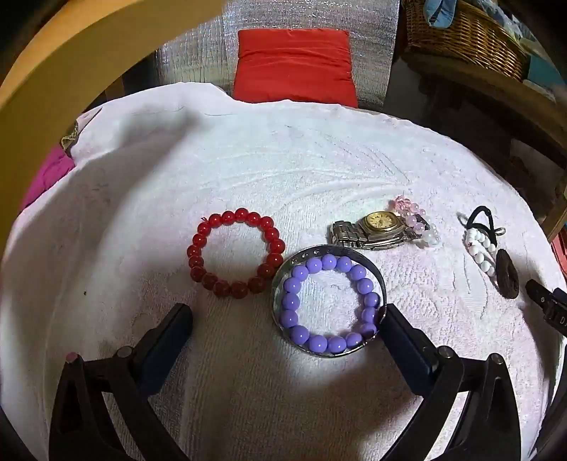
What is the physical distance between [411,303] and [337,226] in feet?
0.22

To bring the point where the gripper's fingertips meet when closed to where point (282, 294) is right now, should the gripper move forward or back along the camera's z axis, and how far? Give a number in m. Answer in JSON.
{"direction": "back", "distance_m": 0.019}

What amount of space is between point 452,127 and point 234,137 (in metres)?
0.94

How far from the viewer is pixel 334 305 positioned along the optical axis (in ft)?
0.36

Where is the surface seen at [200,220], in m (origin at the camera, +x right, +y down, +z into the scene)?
(-0.059, -0.017, 0.148)

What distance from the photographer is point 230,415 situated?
0.239 feet

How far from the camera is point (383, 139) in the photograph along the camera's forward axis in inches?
10.93

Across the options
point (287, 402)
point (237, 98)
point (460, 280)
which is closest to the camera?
point (287, 402)

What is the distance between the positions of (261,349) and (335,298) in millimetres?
47

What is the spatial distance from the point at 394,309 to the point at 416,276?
4.3cm

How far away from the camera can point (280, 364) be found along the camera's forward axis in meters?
0.09

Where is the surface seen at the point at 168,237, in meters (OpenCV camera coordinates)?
(-0.081, -0.004, 0.139)

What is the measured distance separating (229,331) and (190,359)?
0.03 meters

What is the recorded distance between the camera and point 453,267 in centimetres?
12.7

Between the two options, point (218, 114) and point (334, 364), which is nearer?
point (334, 364)

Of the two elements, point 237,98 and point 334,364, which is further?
point 237,98

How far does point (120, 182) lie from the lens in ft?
0.65

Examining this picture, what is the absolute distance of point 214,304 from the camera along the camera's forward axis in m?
0.11

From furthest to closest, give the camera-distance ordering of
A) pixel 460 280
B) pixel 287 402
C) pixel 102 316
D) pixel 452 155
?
pixel 452 155 > pixel 460 280 > pixel 102 316 > pixel 287 402

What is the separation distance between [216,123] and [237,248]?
279 millimetres

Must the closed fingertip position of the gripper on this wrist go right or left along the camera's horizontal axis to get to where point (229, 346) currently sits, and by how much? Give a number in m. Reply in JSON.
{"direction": "left", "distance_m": 0.026}

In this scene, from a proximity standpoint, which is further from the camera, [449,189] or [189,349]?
[449,189]

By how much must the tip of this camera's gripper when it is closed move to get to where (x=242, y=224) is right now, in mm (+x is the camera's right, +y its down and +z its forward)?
(-27, -48, 14)

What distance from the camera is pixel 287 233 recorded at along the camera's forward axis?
0.14 m

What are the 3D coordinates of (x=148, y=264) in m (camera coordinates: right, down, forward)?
(-0.090, 0.014, 0.125)

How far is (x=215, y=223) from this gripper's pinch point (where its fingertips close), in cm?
6.7

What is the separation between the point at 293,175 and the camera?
0.19m
